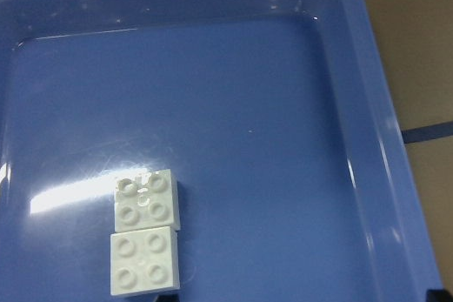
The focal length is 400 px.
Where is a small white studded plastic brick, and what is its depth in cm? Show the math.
Position in the image: (143, 255)
Endpoints: (110, 263), (176, 259)
Size in pixels = √((176 - 110)² + (263 - 259)²) = 66 px
Real size ≈ 3.4 cm
Distance = focal length × real size / size in pixels = 400 × 3.4 / 66 = 20.6 cm
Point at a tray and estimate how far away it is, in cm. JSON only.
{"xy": [232, 76], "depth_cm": 27.8}
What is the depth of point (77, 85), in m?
0.272
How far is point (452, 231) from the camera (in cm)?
24.3
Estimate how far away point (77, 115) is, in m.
0.264
